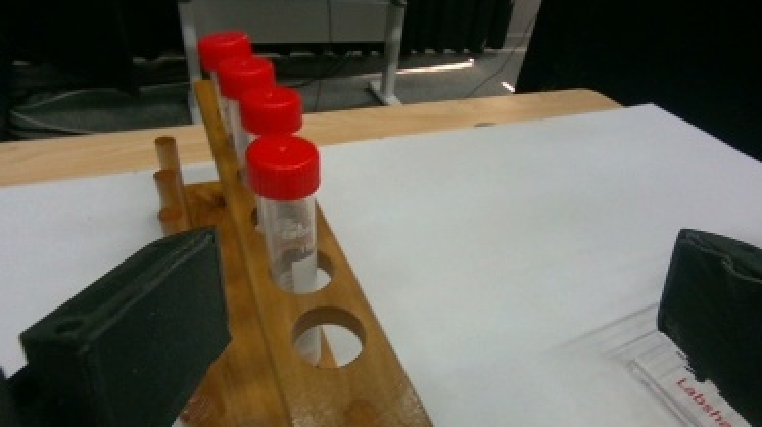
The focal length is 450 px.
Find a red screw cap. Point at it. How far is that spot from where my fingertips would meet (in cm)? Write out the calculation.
Where the fingertips would meet: pixel (438, 257), depth ≈ 11.4 cm
Red screw cap: pixel (280, 154), depth ≈ 12.8 cm
Forward = object depth - fingertip depth = 12.8 - 11.4 = 1.4 cm
Right of the fingertips ≈ -4.4 cm
Down from the fingertips ≈ -2.9 cm
Distance = √(forward² + right² + down²) = √(1.4² + (-4.4)² + (-2.9)²) = 5.5 cm
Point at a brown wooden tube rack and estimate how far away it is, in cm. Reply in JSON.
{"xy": [258, 419], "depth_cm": 18.3}
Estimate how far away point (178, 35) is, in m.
1.874
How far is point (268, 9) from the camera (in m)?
1.526
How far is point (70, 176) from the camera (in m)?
0.336
